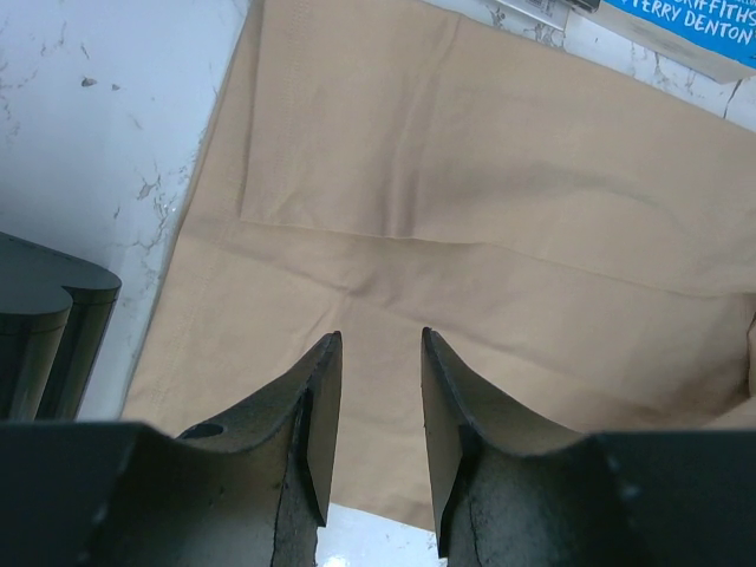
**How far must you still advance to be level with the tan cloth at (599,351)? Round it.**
Approximately 10cm.

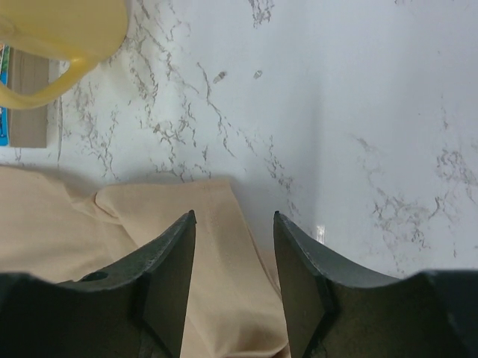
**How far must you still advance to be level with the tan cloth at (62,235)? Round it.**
Approximately 3cm.

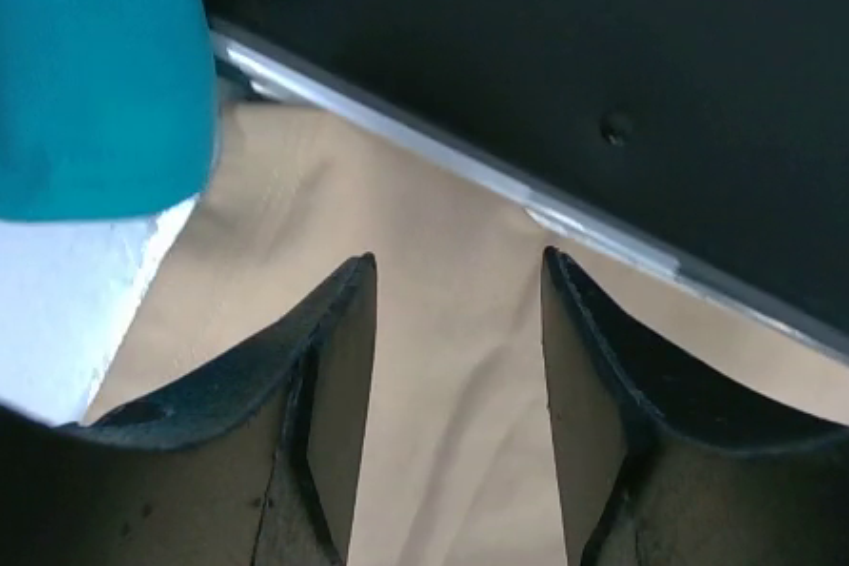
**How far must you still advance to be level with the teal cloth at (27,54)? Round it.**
Approximately 3cm.

